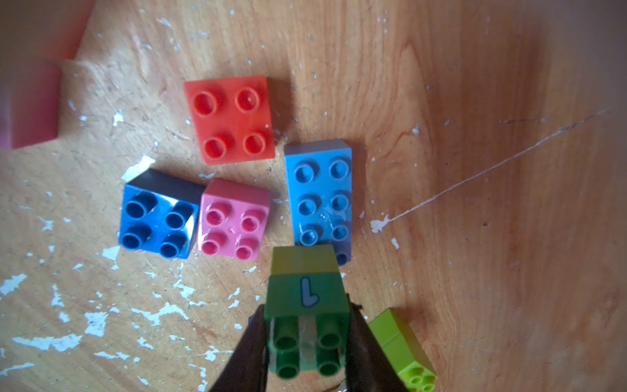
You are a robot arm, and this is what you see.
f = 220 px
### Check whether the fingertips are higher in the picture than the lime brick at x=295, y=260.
No.

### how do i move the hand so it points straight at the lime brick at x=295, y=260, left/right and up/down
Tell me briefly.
Roughly 0.007m left and 0.015m up.

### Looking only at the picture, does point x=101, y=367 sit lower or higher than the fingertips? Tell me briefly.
In the picture, point x=101, y=367 appears lower than the fingertips.

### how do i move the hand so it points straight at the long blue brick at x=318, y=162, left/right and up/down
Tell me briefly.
Roughly 0.004m right and 0.054m up.

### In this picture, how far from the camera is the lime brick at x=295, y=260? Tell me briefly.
Approximately 0.103m.

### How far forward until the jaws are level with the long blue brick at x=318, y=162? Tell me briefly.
About 0.034m.

